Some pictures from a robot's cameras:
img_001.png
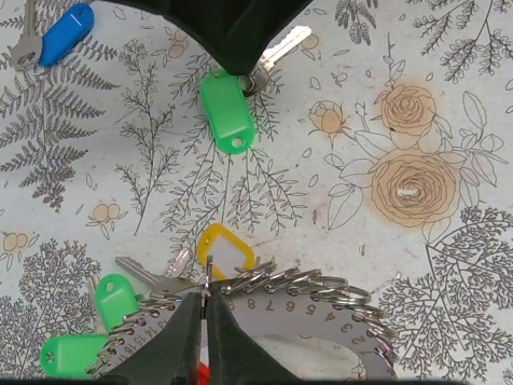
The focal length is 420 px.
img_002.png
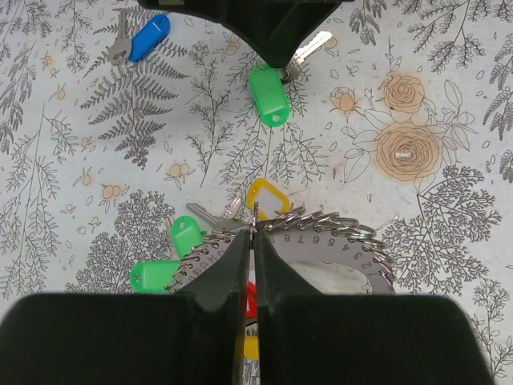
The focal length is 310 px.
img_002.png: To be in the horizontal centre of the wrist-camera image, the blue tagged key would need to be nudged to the right.
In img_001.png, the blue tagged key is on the left.
